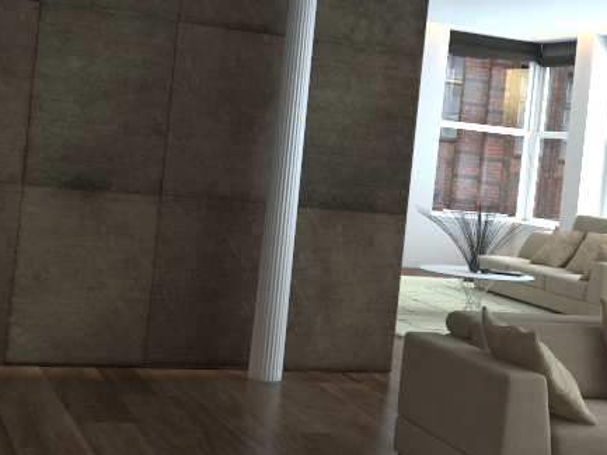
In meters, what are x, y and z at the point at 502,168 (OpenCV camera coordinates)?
(2.56, -0.76, 15.84)

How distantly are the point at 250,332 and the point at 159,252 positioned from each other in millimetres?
732

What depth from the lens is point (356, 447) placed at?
5.82 meters

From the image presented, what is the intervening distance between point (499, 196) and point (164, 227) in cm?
919

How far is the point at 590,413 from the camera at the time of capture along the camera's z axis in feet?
15.9

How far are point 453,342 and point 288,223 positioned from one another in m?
2.08

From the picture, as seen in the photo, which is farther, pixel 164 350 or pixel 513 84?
pixel 513 84

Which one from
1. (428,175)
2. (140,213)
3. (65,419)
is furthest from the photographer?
(428,175)

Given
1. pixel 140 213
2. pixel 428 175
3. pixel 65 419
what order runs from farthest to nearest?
pixel 428 175 → pixel 140 213 → pixel 65 419

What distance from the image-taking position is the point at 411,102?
304 inches

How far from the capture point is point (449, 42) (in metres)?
15.3

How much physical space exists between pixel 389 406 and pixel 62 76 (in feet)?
8.39

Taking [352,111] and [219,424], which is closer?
[219,424]

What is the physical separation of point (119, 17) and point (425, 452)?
322 cm

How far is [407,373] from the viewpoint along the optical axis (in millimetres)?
5503

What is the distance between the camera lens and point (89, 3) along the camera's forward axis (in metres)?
7.06

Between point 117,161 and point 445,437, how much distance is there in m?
2.92

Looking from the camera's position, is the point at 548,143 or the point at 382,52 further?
the point at 548,143

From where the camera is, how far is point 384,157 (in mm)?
7690

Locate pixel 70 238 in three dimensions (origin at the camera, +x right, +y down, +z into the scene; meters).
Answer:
(-1.28, 0.06, 7.16)

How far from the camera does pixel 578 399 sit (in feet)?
15.7

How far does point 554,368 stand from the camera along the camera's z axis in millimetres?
4804

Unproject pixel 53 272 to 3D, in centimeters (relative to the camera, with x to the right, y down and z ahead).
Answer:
(-137, 24, 714)
